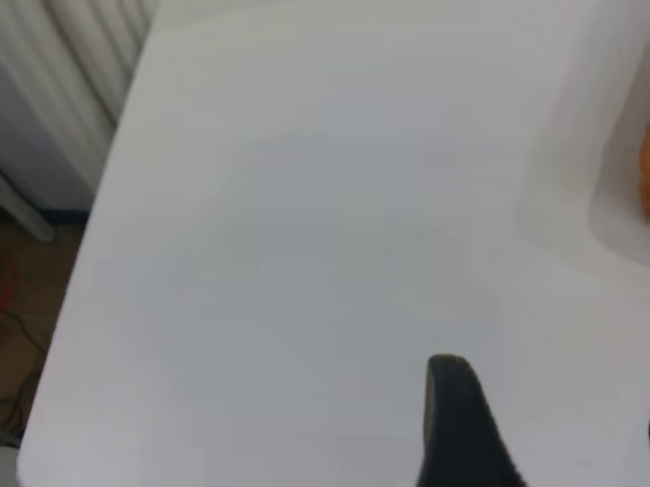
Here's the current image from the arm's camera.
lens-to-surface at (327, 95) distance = 597 mm
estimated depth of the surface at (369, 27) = 627 mm
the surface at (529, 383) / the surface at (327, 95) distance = 318 mm
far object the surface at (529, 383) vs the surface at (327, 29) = the surface at (327, 29)
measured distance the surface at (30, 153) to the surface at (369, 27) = 650 mm
